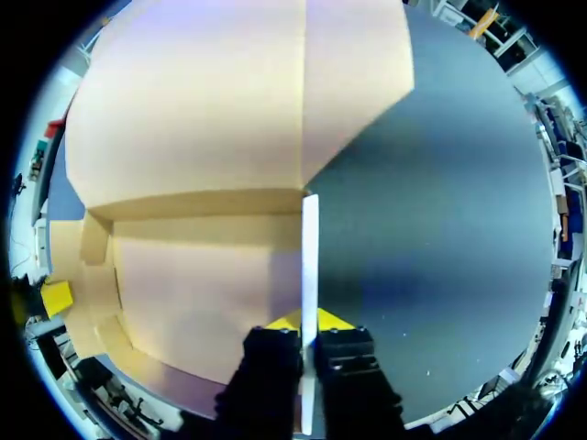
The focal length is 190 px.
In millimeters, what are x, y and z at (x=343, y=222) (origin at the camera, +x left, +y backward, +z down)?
(-22, -117, -8)

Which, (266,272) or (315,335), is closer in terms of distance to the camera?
(315,335)

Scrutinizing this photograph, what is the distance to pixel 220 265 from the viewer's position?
11.0 centimetres

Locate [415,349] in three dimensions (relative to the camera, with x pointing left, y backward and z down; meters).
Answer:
(-0.087, -0.117, 0.093)

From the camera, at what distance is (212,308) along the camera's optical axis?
0.109m

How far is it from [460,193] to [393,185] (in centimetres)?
6.7

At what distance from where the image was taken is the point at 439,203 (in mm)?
116

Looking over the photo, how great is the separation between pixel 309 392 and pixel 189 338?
0.097 m

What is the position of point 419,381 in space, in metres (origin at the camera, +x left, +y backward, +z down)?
(-0.106, -0.118, 0.138)

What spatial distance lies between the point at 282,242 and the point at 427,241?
0.099 m

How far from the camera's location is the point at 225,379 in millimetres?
109

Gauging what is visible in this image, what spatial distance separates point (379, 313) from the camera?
11.7 centimetres

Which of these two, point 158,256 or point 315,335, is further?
point 158,256

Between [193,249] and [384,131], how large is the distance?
0.508 ft

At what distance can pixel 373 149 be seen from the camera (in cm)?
11.6

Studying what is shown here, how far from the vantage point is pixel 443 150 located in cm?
11.6

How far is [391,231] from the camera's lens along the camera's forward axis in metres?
0.117

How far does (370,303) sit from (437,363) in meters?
0.109

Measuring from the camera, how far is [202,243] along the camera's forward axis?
110 mm

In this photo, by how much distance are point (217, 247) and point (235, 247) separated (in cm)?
1.2
